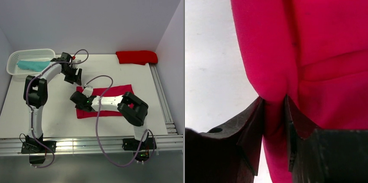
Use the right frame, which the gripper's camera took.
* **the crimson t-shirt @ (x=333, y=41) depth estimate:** 13 centimetres
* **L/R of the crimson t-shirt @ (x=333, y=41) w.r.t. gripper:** Right
